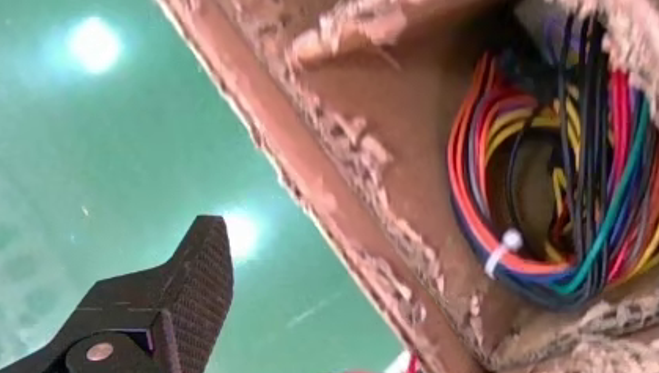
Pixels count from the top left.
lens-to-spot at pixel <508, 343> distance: 193 mm.
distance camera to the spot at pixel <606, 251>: 170 mm.
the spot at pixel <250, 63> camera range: 212 mm.
